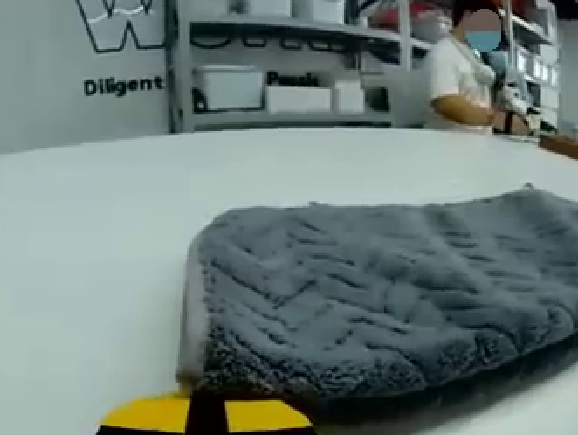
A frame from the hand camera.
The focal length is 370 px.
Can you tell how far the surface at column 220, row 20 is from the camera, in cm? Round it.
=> The camera is 180 centimetres from the surface at column 220, row 20.
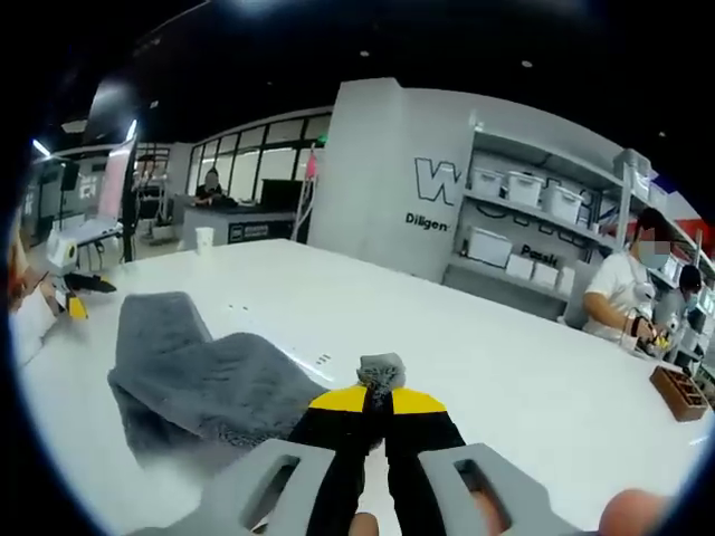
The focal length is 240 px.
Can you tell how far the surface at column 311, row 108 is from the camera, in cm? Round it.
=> The camera is 305 centimetres from the surface at column 311, row 108.
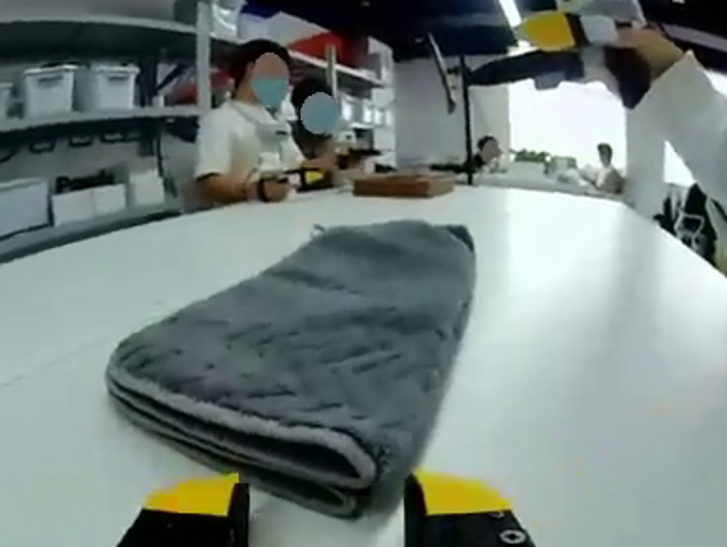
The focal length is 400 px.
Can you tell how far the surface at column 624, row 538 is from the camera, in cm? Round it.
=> The camera is 9 centimetres from the surface at column 624, row 538.
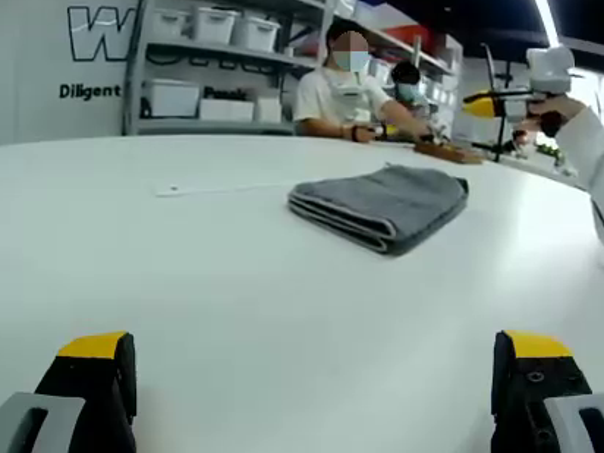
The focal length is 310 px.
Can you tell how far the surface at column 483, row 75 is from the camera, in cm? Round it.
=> The camera is 466 centimetres from the surface at column 483, row 75.
